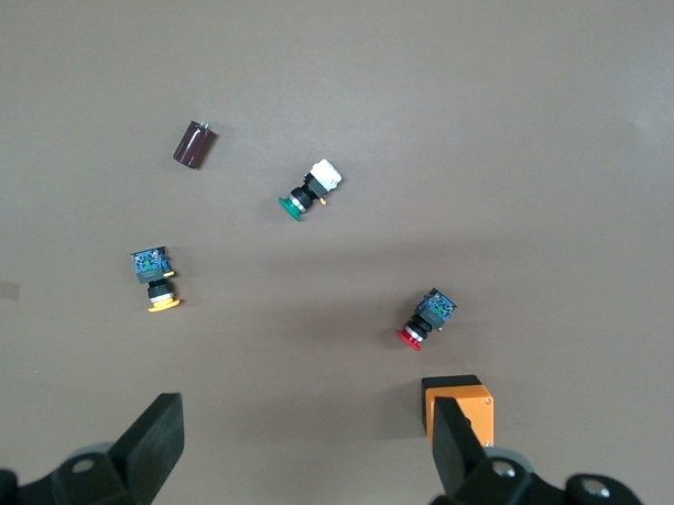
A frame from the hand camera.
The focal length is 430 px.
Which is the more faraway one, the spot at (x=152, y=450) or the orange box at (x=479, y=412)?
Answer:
orange box at (x=479, y=412)
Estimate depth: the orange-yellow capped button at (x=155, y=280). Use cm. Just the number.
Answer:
53.0
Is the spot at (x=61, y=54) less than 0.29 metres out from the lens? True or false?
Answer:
false
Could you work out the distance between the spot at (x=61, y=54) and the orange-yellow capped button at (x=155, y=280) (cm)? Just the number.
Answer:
29.8
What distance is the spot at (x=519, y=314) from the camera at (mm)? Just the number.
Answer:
568
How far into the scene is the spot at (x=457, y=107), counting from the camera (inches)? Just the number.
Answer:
20.7
